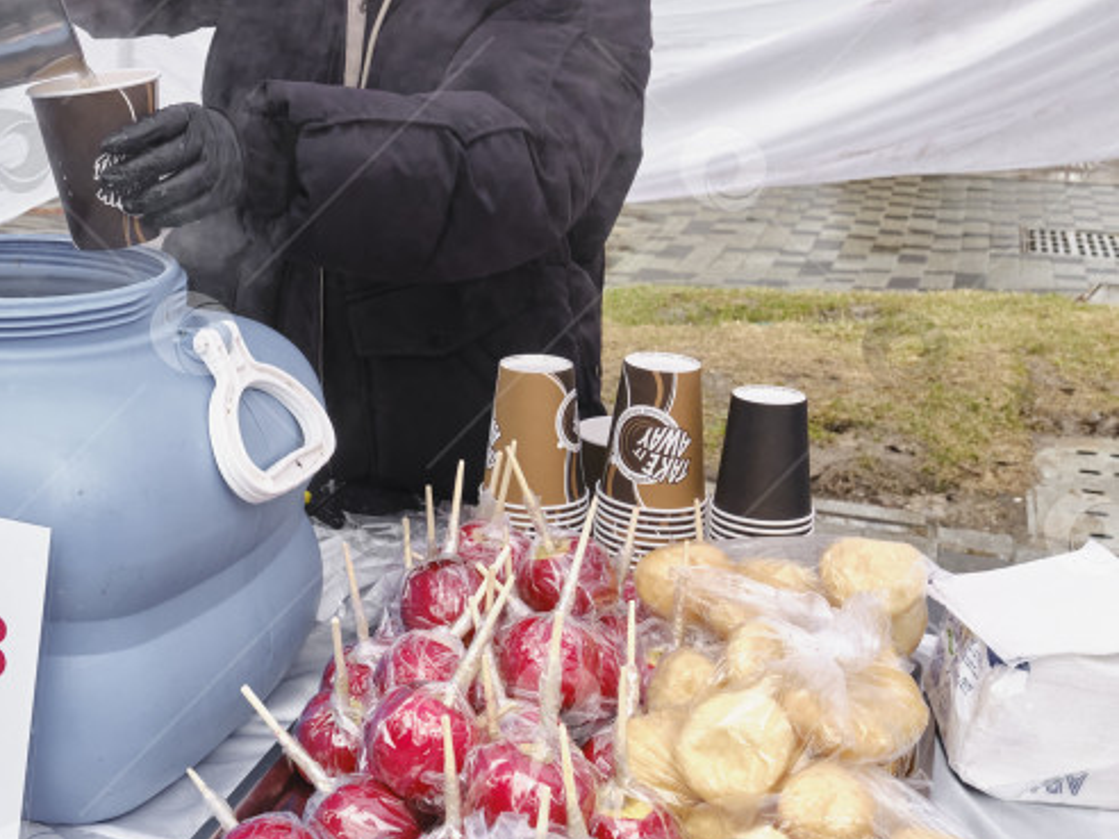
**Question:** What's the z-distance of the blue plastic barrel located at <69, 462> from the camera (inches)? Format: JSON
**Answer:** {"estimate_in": 49.5}

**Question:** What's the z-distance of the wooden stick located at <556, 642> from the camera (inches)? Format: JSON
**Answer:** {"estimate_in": 48.4}

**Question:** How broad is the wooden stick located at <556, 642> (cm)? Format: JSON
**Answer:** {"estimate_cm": 0.5}

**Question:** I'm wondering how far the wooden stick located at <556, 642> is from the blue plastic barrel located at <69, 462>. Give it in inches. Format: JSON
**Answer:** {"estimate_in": 11.7}

